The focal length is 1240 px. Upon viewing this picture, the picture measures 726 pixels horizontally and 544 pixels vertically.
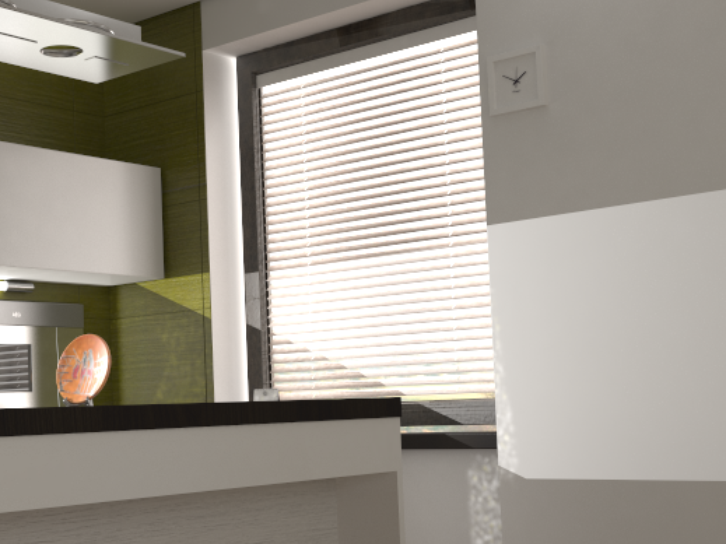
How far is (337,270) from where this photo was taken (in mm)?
4507

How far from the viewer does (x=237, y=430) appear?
280cm

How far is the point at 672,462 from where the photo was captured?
11.2 feet

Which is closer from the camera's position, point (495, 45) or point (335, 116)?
point (495, 45)

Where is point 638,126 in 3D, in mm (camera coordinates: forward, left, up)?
(3545, -754, 399)

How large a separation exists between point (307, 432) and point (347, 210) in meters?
1.62

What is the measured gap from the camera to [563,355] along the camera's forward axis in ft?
11.9

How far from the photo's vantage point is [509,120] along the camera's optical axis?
3783 millimetres

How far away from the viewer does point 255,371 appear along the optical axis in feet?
15.3

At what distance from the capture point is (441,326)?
4250 mm

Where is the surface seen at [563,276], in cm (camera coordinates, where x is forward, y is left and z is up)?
(365, -57, -1)

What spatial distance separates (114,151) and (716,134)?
249cm

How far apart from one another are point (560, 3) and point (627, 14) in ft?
0.71

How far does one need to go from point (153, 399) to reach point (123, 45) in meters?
2.12

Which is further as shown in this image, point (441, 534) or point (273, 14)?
point (273, 14)

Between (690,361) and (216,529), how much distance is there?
1352mm

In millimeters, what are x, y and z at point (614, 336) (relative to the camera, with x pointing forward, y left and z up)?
(3545, -696, -181)

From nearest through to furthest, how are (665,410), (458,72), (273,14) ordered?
(665,410) → (273,14) → (458,72)

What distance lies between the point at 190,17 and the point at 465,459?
6.63ft

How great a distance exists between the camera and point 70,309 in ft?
15.6

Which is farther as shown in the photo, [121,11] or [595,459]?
[121,11]

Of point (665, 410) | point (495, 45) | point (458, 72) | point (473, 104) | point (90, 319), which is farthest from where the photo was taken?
point (458, 72)

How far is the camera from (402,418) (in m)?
4.27
